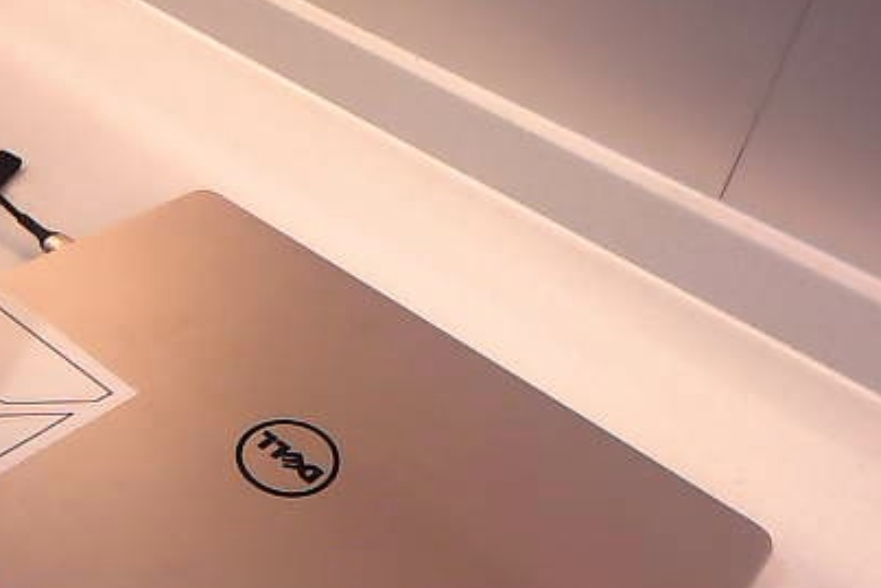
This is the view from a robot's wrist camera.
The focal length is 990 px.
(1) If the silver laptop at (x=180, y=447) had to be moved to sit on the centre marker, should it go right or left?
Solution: right
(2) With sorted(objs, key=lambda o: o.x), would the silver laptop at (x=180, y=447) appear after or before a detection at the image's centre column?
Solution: before
